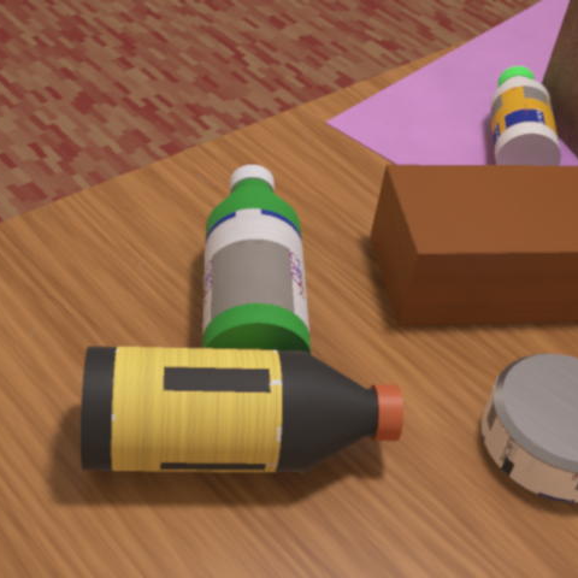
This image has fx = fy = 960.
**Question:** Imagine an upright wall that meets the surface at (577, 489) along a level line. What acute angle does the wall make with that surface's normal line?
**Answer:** 90°.

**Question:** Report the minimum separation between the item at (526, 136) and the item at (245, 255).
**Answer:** 18 centimetres.

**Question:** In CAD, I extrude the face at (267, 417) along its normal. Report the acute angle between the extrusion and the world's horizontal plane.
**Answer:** 45°.

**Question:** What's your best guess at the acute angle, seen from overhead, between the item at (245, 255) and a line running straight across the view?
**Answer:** 87°.

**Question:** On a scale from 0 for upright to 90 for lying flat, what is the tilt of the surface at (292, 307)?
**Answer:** 54°.

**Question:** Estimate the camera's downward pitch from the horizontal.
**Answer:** 43°.

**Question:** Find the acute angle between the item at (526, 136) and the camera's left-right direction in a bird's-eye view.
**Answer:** 85°.

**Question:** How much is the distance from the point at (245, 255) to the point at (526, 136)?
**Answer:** 27 centimetres.

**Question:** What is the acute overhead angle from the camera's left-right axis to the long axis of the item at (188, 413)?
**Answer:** 4°.

